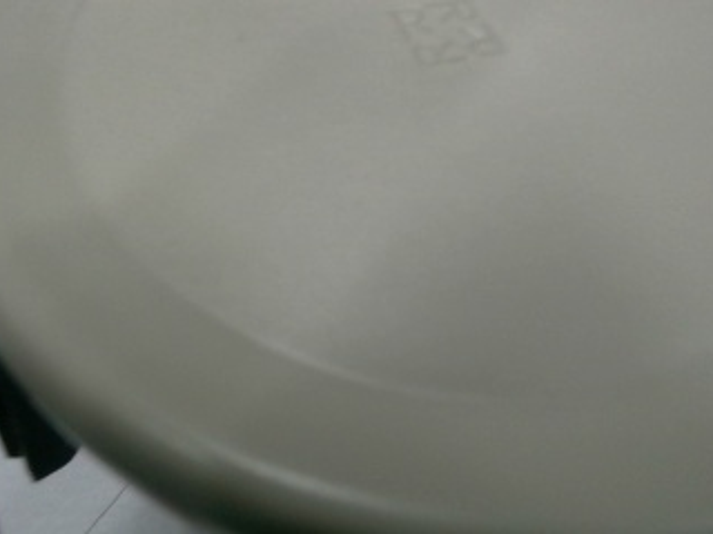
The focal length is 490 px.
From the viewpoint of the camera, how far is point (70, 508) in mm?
117

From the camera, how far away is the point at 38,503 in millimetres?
117

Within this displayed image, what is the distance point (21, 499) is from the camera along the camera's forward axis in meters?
0.117

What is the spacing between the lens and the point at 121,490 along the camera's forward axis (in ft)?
0.390
